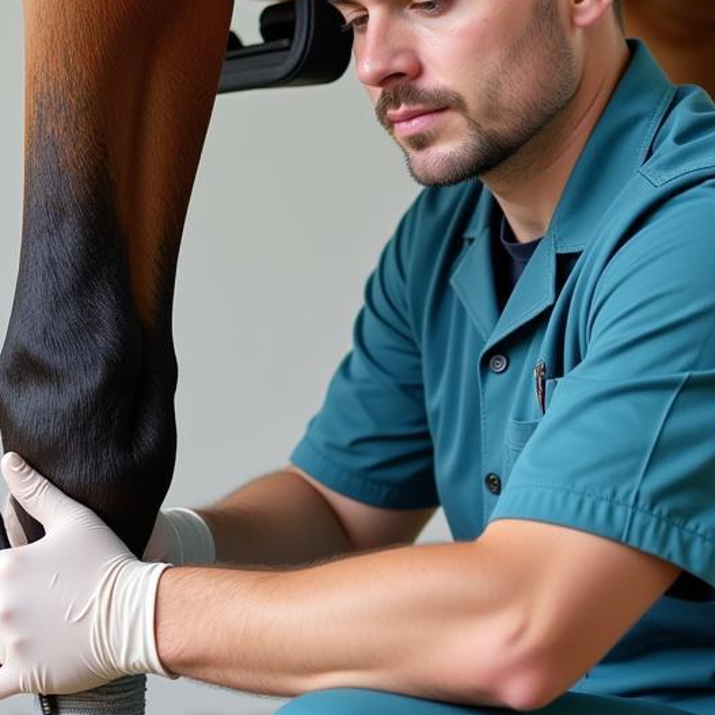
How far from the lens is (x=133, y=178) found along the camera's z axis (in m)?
1.00

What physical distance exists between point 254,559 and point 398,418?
6.3 inches

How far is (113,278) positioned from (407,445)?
17.4 inches

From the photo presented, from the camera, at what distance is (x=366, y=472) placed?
139cm

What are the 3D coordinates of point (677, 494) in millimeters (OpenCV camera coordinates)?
(167, 71, 925)

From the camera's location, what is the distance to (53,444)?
1007mm

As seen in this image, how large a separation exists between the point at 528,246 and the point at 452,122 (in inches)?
5.8

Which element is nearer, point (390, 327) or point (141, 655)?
point (141, 655)

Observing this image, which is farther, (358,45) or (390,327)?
(390,327)

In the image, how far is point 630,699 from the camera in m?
1.09

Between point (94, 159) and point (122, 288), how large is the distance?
0.08 metres

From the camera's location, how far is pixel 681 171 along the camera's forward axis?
3.37 ft

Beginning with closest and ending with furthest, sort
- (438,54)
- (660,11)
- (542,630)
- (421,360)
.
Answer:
(542,630) < (438,54) < (421,360) < (660,11)

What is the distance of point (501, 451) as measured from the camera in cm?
117

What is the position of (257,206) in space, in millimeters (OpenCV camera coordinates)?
(-152, -228, 2625)

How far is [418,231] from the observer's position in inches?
52.5

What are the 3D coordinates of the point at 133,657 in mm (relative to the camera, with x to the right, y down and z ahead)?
(-126, 168, 984)

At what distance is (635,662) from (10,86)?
1.67 meters

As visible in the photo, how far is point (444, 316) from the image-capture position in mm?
1294

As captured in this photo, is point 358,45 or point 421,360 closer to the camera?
point 358,45

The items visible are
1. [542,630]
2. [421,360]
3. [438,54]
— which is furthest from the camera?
[421,360]

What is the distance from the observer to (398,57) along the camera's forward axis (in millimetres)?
1088

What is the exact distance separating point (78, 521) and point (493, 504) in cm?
33
